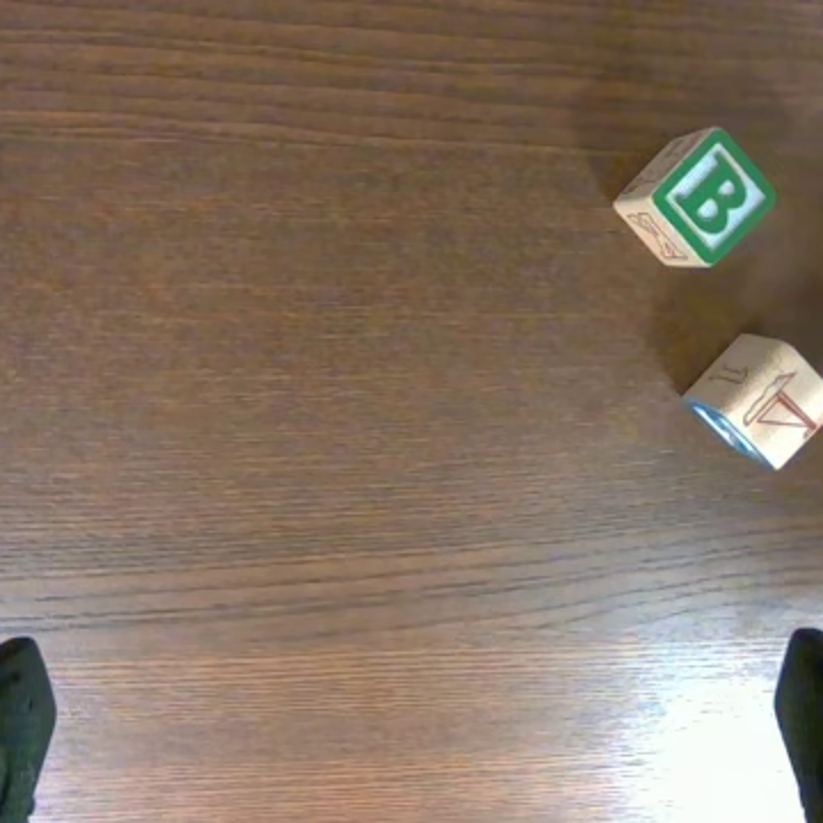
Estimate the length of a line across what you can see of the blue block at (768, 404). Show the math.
Physical size: about 4.0 cm
Endpoints: (720, 357), (806, 442)
Size in pixels = sqrt((806 - 720)^2 + (442 - 357)^2) = 121 px
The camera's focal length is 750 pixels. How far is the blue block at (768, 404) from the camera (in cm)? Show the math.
Distance from the camera = focal length * physical size / size in pixels = 750 * 4.0 / 121 = 24.8 cm
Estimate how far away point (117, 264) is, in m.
0.24
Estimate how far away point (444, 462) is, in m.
0.26
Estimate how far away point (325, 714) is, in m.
0.28
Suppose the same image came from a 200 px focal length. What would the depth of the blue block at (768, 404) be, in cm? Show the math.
Distance from the camera = focal length * physical size / size in pixels = 200 * 4.0 / 121 = 6.6 cm
